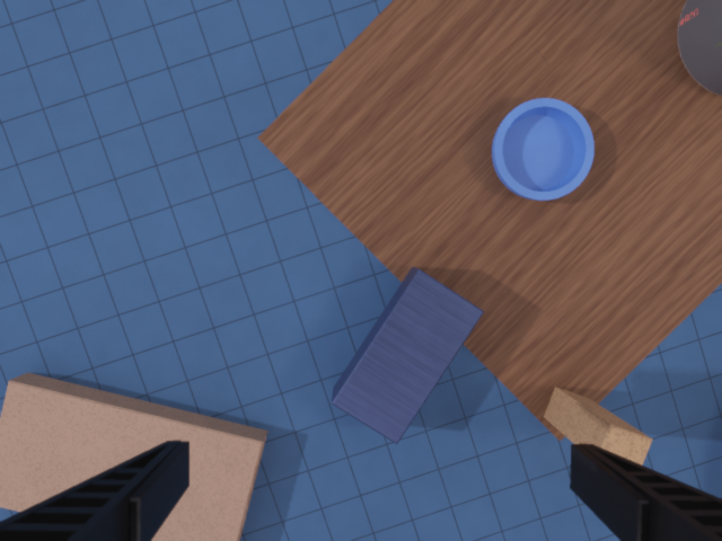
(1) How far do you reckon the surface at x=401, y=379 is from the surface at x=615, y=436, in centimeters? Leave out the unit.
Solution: 9.6
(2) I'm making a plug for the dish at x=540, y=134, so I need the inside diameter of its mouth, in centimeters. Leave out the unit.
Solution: 4.3
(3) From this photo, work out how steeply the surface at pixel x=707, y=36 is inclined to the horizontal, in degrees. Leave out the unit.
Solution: 90
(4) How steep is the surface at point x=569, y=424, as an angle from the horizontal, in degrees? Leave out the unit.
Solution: 90
